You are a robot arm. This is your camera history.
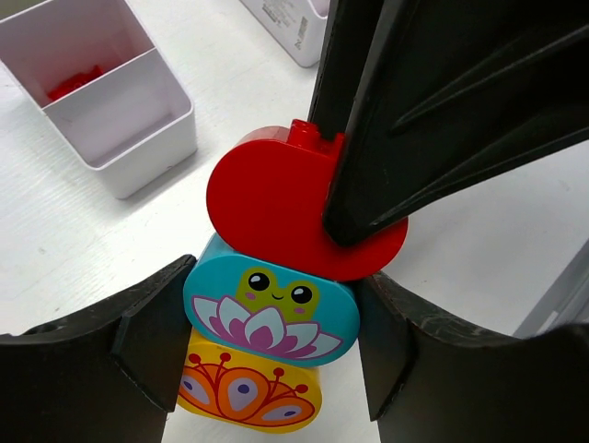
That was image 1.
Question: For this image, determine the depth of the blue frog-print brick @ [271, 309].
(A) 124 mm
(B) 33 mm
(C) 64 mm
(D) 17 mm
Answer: A

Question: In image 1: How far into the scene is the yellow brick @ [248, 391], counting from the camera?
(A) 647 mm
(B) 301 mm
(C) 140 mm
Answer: C

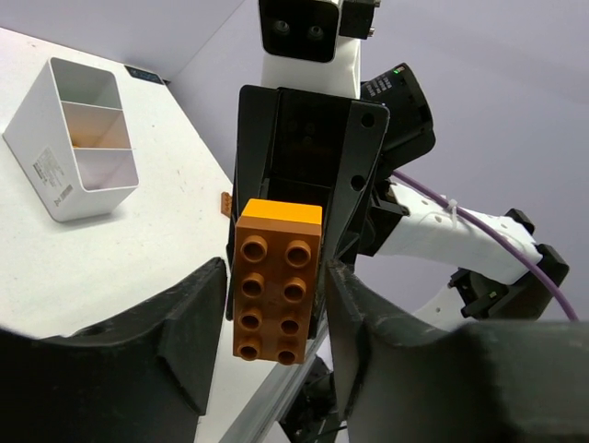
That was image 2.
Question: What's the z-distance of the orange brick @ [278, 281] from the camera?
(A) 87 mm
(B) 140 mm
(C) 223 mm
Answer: B

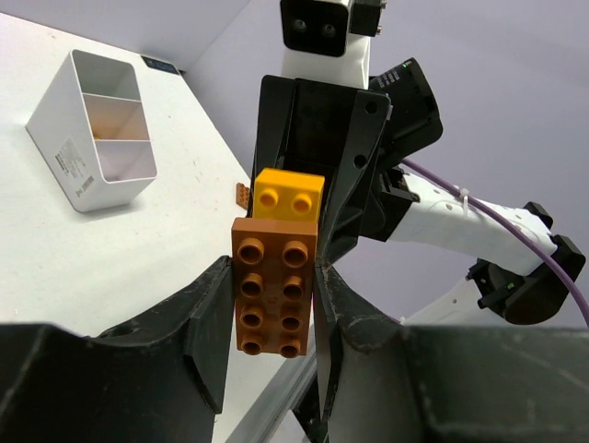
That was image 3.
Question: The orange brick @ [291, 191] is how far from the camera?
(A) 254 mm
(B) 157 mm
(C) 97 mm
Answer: B

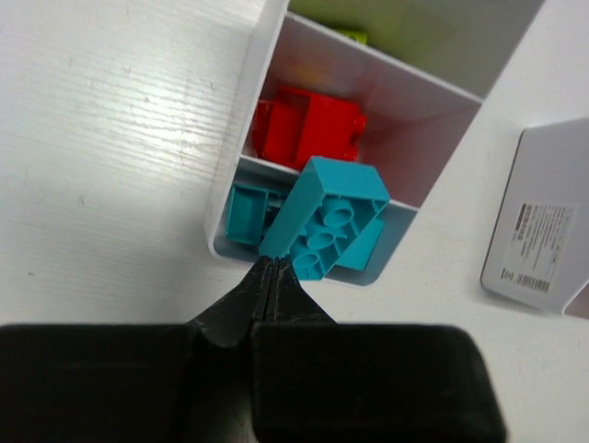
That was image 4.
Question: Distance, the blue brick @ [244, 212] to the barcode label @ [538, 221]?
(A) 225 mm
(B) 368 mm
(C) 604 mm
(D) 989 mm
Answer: A

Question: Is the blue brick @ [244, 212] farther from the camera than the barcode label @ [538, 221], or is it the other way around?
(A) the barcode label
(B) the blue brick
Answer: A

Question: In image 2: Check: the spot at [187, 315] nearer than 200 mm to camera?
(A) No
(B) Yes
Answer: B

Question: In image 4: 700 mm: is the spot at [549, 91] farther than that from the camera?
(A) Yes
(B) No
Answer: B

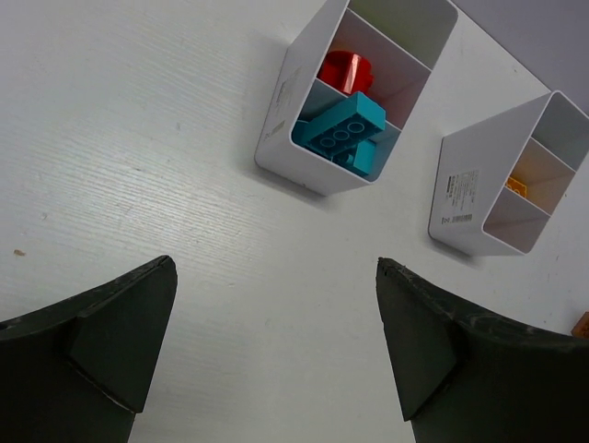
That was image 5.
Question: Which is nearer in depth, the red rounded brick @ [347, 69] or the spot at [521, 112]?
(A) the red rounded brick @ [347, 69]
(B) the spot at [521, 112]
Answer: A

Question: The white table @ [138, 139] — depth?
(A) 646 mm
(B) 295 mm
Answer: B

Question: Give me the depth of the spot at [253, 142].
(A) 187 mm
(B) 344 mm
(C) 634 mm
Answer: B

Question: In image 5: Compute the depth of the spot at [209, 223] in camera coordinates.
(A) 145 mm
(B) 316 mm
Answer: B

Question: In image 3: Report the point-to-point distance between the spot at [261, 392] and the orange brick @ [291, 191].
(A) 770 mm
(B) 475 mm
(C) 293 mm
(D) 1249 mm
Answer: B

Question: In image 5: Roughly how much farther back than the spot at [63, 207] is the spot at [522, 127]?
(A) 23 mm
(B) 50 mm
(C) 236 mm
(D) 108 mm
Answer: D

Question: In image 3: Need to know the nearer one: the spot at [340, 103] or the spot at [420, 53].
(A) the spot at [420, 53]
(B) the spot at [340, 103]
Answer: B

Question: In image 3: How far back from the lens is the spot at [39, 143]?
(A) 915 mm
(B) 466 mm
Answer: B

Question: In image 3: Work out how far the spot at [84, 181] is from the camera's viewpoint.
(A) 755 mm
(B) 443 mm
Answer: B

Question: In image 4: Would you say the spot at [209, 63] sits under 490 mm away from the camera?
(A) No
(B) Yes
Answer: B

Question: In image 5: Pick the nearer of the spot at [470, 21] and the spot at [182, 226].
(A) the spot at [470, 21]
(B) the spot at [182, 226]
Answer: B

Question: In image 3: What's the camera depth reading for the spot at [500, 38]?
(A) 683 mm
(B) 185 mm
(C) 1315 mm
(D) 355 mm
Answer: A

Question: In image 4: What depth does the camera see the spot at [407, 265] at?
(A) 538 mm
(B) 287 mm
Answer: B

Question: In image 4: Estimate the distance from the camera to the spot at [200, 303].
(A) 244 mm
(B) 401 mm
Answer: A

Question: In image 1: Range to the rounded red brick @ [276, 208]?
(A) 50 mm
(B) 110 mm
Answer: B

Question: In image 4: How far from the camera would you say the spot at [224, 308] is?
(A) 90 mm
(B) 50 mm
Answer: A

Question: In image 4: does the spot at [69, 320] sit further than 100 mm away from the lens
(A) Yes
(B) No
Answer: A

